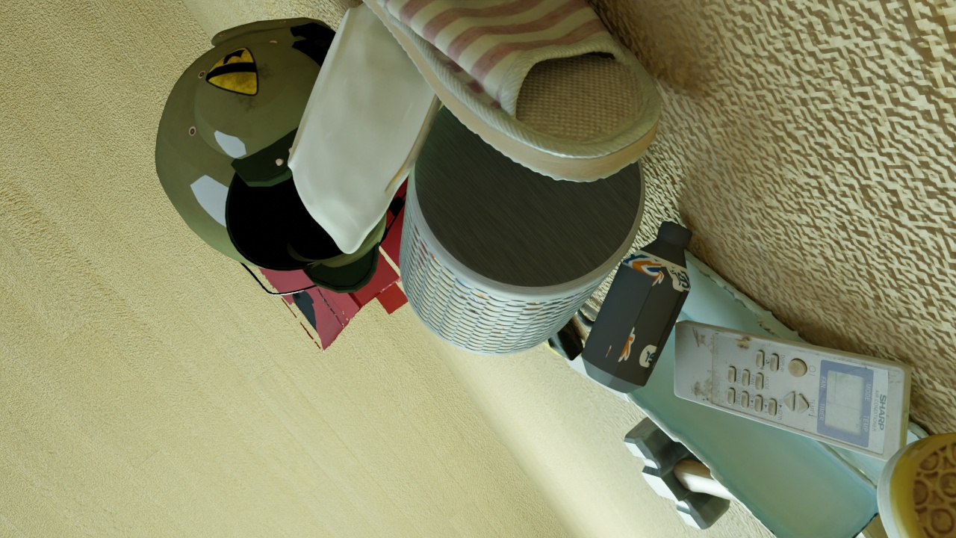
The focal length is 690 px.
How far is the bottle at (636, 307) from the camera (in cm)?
43.7
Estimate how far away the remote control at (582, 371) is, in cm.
84.3
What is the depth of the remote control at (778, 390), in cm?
39.2
